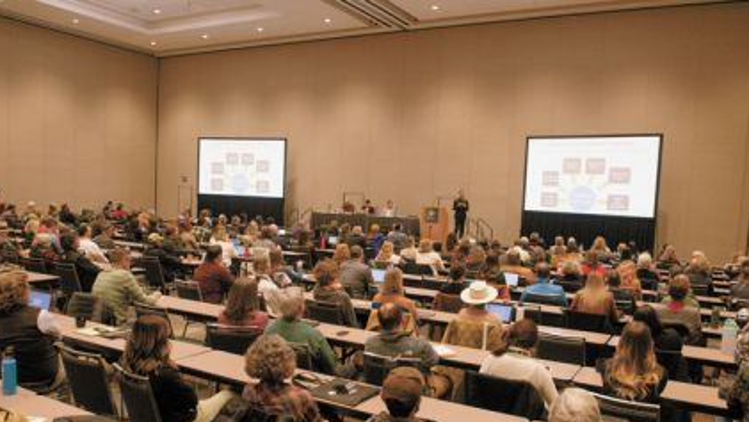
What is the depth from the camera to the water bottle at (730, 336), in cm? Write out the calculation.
Edge pixels: (732, 318), (727, 353)
True size across the line of sight: about 30.6 cm
Size in the image = sqrt((732 - 727)^2 + (353 - 318)^2) = 35 px
Focal length: about 660 px
Distance = focal length * true size / size in the image = 660 * 30.6 / 35 = 577.0 cm
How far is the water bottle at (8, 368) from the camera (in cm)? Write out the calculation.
Edge pixels: (8, 346), (9, 395)
True size across the line of sight: about 27.9 cm
Size in the image = sqrt((9 - 8)^2 + (395 - 346)^2) = 49 px
Distance = focal length * true size / size in the image = 660 * 27.9 / 49 = 375.8 cm
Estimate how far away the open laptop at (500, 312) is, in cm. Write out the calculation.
Edge pixels: (486, 307), (514, 314)
True size across the line of sight: about 28.9 cm
Size in the image = sqrt((514 - 486)^2 + (314 - 307)^2) = 29 px
Distance = focal length * true size / size in the image = 660 * 28.9 / 29 = 657.7 cm
